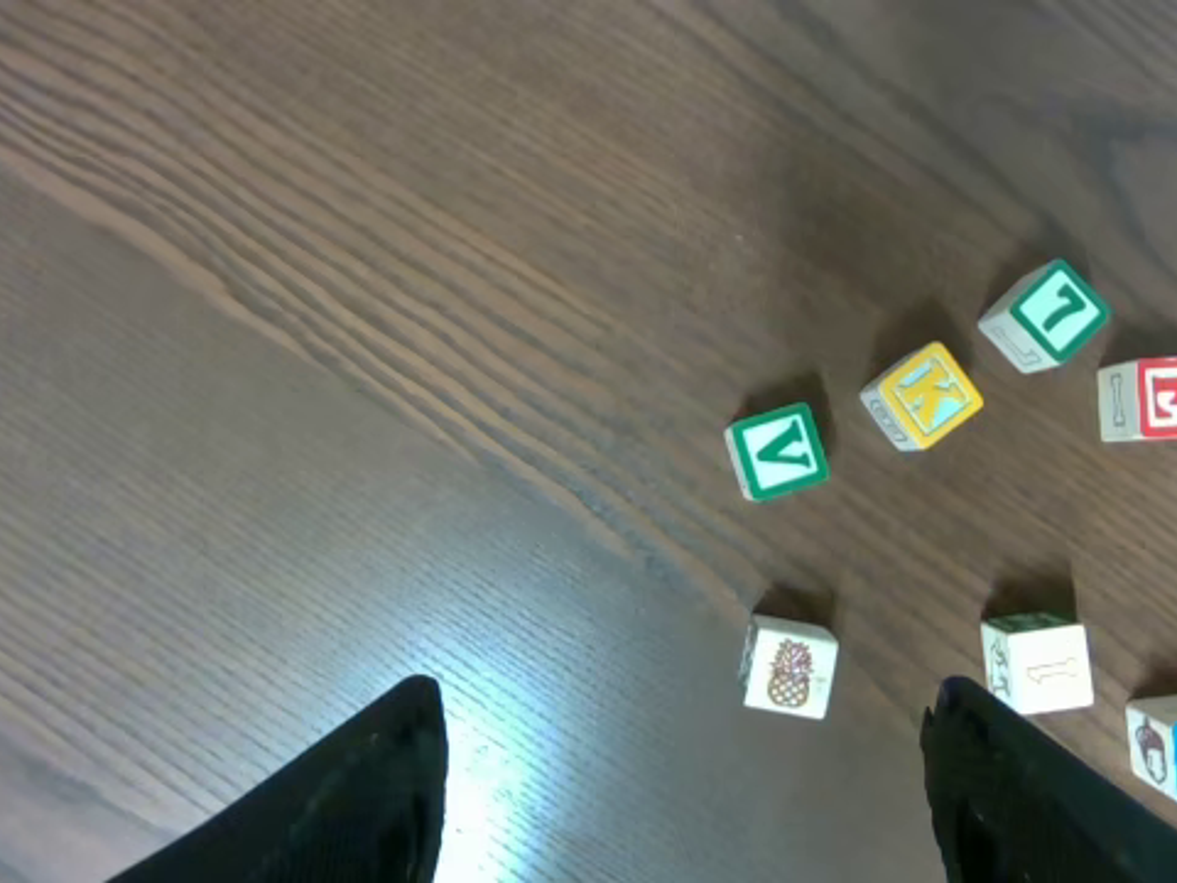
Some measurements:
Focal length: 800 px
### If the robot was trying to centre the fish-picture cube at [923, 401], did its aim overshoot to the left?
yes

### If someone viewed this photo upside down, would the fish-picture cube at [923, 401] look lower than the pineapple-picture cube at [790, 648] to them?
yes

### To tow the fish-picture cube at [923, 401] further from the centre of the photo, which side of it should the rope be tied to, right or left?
right

